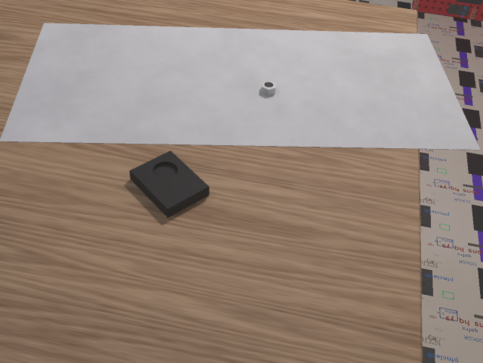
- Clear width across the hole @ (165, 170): 0.9 inches
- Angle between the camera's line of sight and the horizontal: 45°
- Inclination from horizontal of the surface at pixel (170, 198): 0°
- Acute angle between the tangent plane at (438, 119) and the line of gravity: 90°
